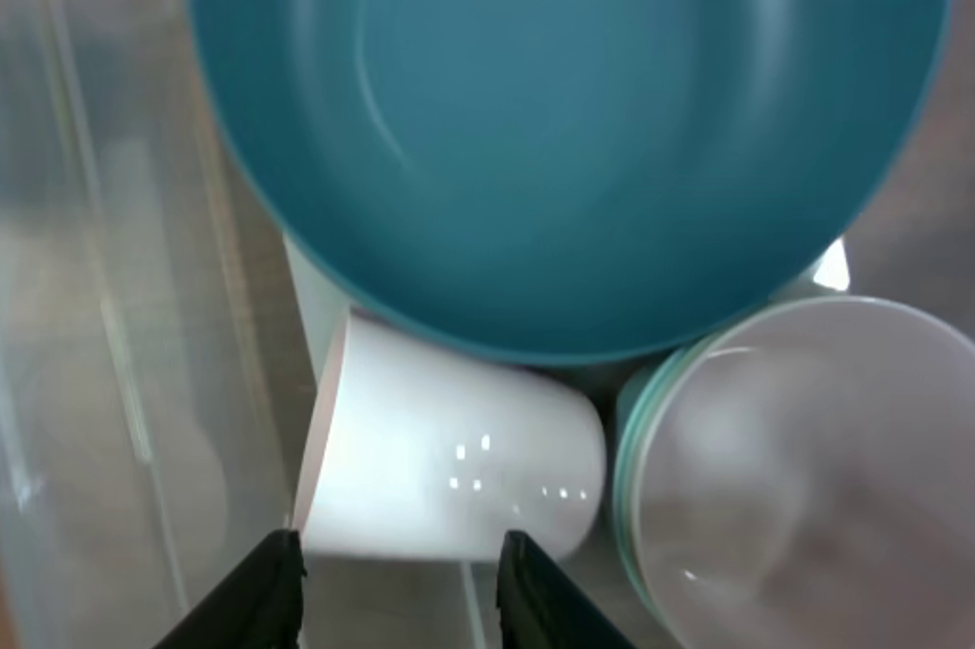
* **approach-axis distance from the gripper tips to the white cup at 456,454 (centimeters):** 6
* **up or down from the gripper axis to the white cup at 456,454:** down
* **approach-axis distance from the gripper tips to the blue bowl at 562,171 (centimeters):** 15
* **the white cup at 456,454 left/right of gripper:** right
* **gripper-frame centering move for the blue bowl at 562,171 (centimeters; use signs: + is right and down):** [6, -3]
